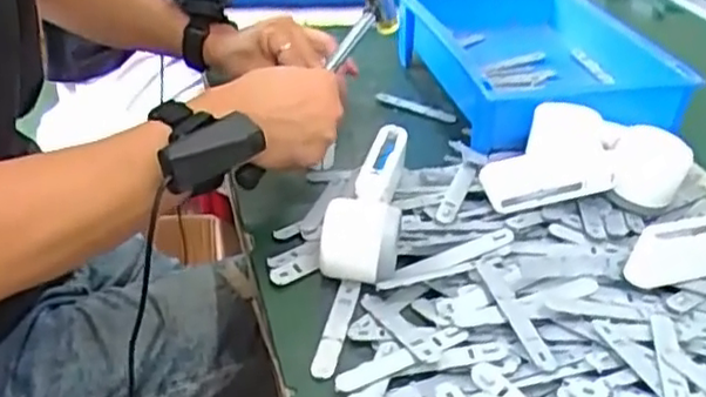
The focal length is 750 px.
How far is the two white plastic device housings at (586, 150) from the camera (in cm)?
62.7
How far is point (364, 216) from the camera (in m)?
0.565
